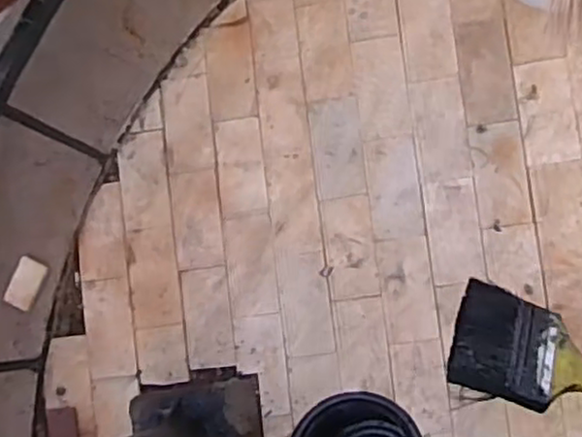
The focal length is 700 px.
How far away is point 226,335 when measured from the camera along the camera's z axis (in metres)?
1.421

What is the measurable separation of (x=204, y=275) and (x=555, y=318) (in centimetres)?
103.9

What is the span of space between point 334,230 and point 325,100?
0.265 metres

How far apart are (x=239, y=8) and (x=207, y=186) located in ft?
1.247

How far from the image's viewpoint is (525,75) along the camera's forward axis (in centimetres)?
135.7

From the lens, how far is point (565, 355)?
0.458 m

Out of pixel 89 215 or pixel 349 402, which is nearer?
pixel 349 402

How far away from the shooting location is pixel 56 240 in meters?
1.499

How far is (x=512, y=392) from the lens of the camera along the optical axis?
0.439m

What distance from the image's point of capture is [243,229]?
4.693ft

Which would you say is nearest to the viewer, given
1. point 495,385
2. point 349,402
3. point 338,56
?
point 495,385

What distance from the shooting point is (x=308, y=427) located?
560mm

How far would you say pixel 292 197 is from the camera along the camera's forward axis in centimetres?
142.1

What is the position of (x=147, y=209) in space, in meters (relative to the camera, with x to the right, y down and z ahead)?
(-0.295, -0.018, 1.478)

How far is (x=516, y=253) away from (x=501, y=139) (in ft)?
0.736

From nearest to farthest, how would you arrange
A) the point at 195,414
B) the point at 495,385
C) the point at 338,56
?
the point at 495,385
the point at 195,414
the point at 338,56

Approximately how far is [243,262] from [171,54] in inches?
18.14

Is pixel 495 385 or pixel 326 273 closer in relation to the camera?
pixel 495 385

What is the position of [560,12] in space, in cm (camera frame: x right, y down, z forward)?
(38.3, -29.3, 98.7)

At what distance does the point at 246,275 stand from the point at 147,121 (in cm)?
38.7

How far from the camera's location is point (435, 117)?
137.9 centimetres

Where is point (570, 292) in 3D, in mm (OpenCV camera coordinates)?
(530, 140, 1285)

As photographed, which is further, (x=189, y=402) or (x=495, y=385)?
(x=189, y=402)
